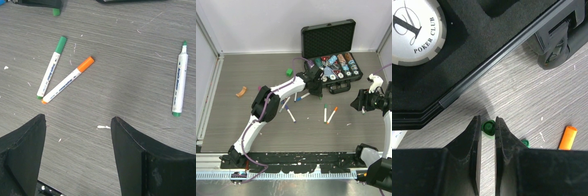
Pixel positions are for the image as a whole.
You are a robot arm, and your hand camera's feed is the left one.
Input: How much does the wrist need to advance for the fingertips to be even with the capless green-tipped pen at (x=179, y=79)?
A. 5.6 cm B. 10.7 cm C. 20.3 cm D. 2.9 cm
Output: B
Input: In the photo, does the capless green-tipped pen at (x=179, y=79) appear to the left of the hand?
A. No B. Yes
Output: A
